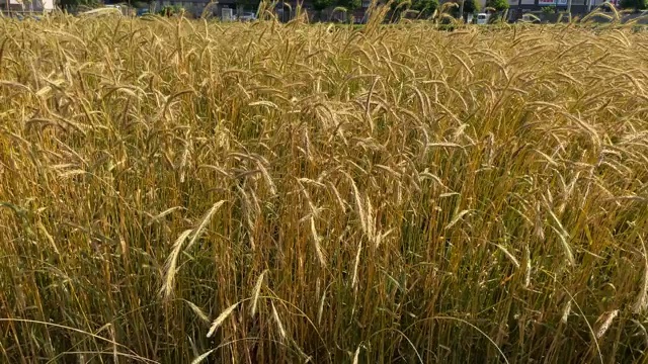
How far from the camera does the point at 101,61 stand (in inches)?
89.4

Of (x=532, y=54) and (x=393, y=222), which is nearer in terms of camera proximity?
(x=393, y=222)

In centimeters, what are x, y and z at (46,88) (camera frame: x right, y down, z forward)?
(-68, -23, 132)

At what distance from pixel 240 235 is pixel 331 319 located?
328 mm

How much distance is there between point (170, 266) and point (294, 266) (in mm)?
496

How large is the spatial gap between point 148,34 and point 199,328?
2.26 m

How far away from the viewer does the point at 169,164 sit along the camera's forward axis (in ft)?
4.63

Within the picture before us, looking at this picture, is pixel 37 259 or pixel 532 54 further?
pixel 532 54

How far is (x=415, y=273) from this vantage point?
1.51 m

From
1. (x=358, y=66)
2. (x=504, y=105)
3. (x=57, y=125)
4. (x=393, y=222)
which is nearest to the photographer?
(x=57, y=125)

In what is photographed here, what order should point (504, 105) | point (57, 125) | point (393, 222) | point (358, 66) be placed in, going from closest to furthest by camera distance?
point (57, 125), point (393, 222), point (504, 105), point (358, 66)

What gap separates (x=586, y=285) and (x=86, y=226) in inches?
51.2

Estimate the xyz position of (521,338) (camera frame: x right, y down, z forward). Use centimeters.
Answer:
(49, 39, 134)

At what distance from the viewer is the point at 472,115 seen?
5.74 feet

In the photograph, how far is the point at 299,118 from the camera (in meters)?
1.50

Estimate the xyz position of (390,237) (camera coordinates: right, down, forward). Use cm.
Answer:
(17, 14, 139)

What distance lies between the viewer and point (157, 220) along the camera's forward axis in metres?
1.27

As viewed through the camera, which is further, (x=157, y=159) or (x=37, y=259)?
(x=157, y=159)

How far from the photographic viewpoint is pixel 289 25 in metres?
3.18

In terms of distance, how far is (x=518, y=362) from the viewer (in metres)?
1.45

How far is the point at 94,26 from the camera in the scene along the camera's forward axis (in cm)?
410

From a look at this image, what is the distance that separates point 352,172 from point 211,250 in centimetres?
46

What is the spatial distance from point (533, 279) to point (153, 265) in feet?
3.24
